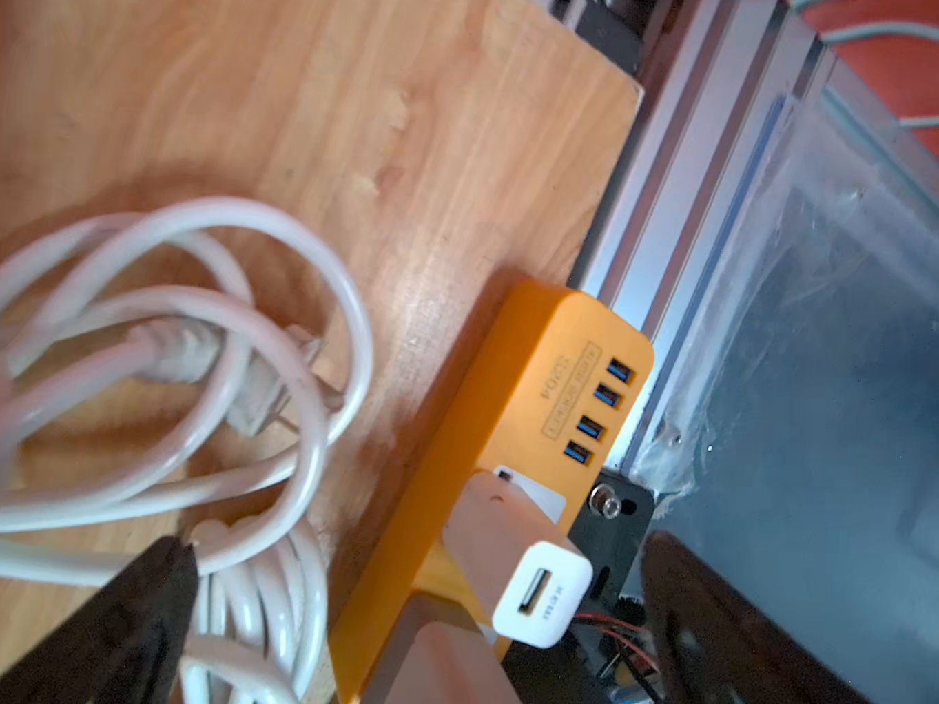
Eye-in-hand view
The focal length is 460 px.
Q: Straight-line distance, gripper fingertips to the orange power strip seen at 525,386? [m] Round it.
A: 0.07 metres from the fingertips.
